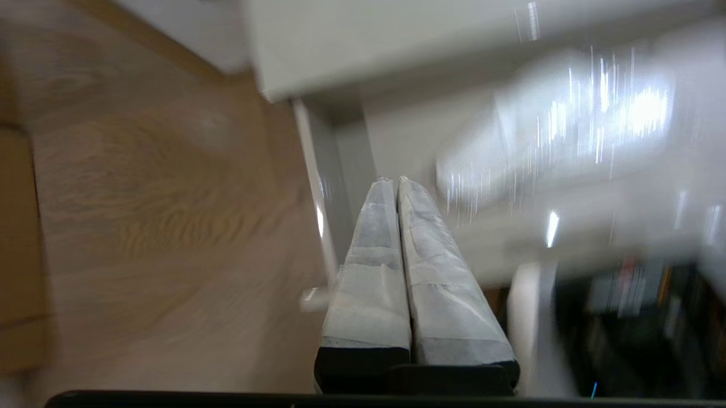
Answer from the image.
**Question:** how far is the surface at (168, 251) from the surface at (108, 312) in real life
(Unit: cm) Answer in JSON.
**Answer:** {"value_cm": 33.0}

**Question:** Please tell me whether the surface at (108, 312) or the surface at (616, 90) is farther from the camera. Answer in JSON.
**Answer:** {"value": "surface at (108, 312)"}

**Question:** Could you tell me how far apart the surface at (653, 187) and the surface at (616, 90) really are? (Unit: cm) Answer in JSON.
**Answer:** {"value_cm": 17.0}

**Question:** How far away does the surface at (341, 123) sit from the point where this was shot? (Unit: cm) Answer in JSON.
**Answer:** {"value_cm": 70.6}

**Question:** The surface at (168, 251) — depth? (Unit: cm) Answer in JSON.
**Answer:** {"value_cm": 125.3}

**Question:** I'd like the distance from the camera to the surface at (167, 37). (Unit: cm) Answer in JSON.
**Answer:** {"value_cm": 92.9}

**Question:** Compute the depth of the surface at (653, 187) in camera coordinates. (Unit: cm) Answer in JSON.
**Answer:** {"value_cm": 59.8}

